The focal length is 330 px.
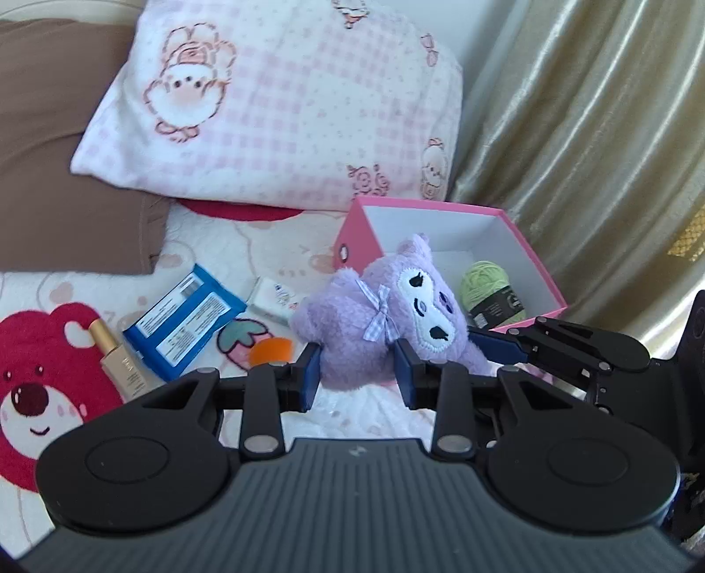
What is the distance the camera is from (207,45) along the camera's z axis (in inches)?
11.30

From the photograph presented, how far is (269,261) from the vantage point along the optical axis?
0.42m

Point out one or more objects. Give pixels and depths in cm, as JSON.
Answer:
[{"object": "purple plush toy", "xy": [388, 318], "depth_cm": 14.9}, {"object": "blue wipes pack", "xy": [184, 321], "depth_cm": 31.6}, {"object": "open pink box", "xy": [445, 246], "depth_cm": 55.5}, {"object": "green yarn ball", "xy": [489, 293], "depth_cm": 44.8}, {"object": "gold-capped foundation bottle", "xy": [115, 357], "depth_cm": 25.2}, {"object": "orange sponge", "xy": [270, 350], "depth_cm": 31.7}]

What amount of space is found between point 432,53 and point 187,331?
61.2 centimetres

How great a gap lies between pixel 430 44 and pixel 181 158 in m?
0.49

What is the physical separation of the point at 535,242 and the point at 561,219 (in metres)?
0.10

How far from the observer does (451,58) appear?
1.860 feet

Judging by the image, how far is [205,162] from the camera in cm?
34.3

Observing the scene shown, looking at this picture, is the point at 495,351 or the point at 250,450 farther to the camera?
the point at 495,351

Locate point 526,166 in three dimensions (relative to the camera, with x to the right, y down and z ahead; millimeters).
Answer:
(416, -255, 697)

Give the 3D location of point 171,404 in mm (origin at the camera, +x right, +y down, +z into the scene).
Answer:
(-51, 37, 76)

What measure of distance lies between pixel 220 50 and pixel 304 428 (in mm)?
433

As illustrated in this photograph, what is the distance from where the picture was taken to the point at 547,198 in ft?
2.25

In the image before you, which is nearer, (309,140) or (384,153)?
(309,140)

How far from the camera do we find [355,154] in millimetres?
500

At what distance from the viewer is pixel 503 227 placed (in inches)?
20.41

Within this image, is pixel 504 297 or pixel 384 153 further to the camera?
pixel 384 153

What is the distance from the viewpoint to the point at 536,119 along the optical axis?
0.66m
